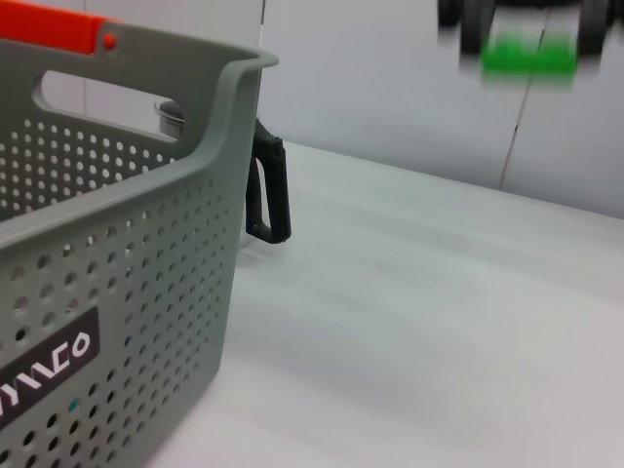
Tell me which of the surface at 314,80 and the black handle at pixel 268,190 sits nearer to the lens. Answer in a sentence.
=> In the depth comparison of the surface at 314,80 and the black handle at pixel 268,190, the closer one is the black handle at pixel 268,190.
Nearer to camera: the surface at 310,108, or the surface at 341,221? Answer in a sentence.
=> In this photo, of the surface at 310,108 and the surface at 341,221, the one closer to the camera is the surface at 341,221.
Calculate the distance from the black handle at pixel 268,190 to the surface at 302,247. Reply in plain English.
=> Straight-line distance, the black handle at pixel 268,190 to the surface at 302,247: 8.5 cm.
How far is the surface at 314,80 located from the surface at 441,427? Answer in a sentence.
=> Between the surface at 314,80 and the surface at 441,427, the distance is 63.0 cm.
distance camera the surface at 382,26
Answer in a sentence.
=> The surface at 382,26 sits 82.2 cm from the camera.
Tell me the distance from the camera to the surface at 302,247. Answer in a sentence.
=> The surface at 302,247 has a depth from the camera of 56.0 cm.
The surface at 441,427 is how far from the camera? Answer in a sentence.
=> In this image, the depth of the surface at 441,427 is roughly 35.2 cm.
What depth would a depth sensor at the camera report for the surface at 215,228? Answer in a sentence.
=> The camera is separated from the surface at 215,228 by 29.2 cm.
